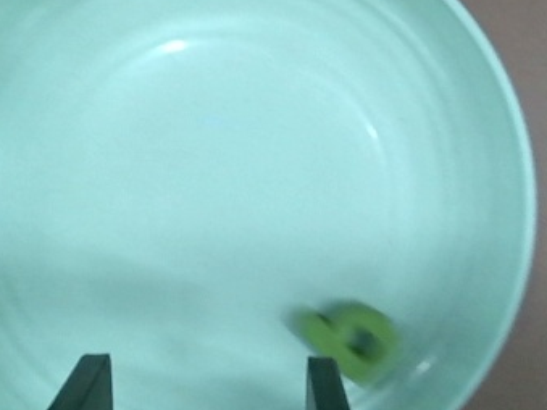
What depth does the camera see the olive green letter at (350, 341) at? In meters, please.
about 0.218 meters
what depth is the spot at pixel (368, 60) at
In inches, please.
about 8.0 inches
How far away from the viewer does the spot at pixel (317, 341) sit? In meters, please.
about 0.218 meters
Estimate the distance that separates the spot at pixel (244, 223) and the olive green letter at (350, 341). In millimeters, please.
about 55 millimeters
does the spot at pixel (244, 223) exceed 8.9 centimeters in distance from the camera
yes
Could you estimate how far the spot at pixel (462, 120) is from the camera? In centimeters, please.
about 20.2 centimeters
